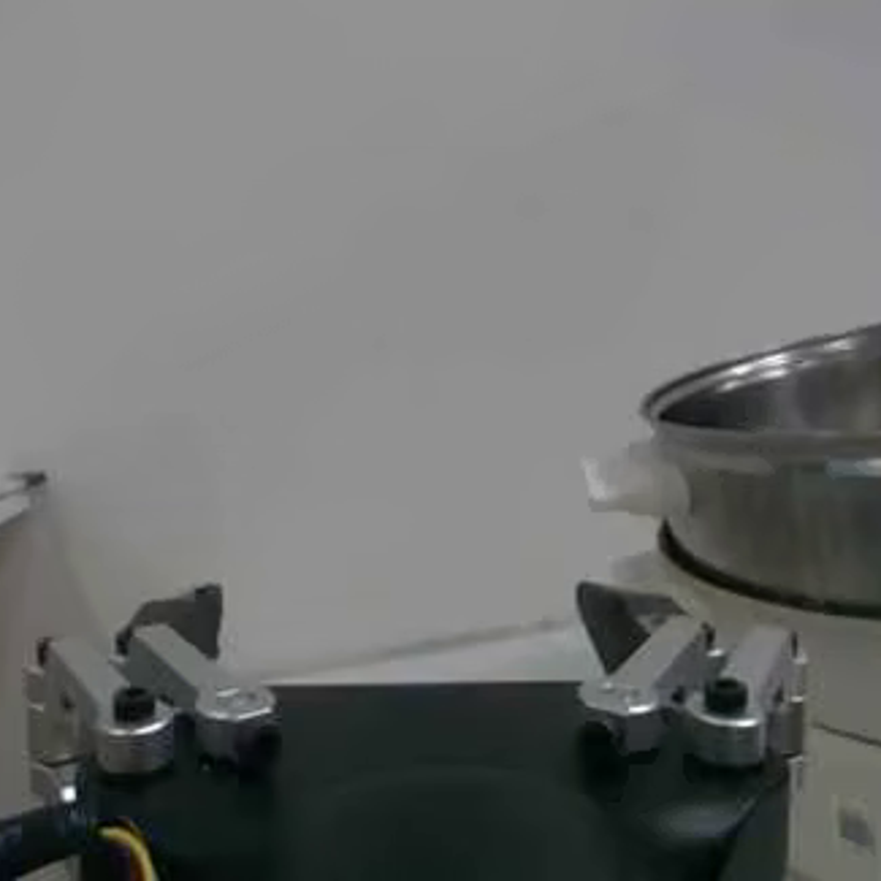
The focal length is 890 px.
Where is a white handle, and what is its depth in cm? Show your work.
Position in the image: (638, 486)
Edge pixels: (586, 479), (684, 479)
Size in pixels = 684 - 586 = 98 px
Real size ~ 4.7 cm
Depth = focal length * real size / size in pixels = 890 * 4.7 / 98 = 42.7 cm
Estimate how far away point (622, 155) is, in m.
0.71
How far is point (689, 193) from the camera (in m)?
0.71
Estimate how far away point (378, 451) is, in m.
0.76
